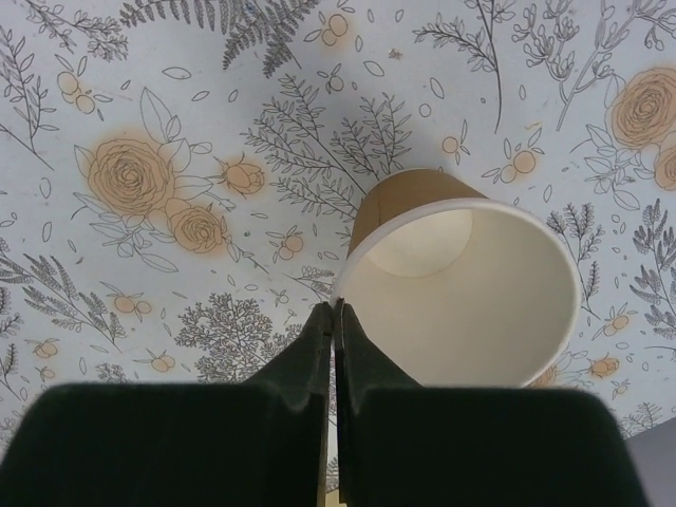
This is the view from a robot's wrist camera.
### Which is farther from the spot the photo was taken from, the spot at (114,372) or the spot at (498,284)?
The spot at (114,372) is further away.

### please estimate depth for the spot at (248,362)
26.6 cm from the camera.

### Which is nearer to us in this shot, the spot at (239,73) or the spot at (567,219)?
The spot at (239,73), I think.

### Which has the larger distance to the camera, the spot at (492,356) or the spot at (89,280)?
The spot at (89,280) is further.

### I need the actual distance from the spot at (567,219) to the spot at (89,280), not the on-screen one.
I get 27.3 cm.

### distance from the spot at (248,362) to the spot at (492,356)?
15.8 cm or so.

